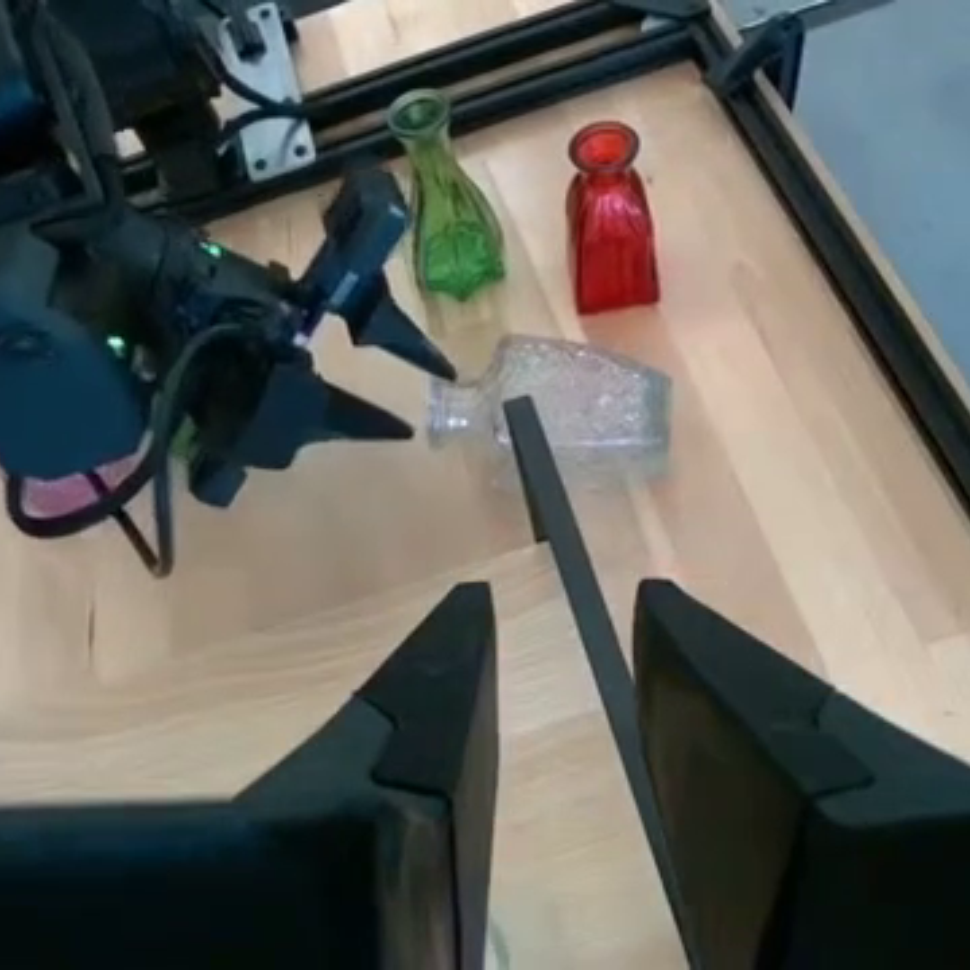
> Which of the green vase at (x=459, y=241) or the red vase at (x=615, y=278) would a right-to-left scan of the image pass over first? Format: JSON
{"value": "the red vase"}
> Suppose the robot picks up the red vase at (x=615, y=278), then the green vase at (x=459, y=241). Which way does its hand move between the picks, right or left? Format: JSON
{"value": "left"}
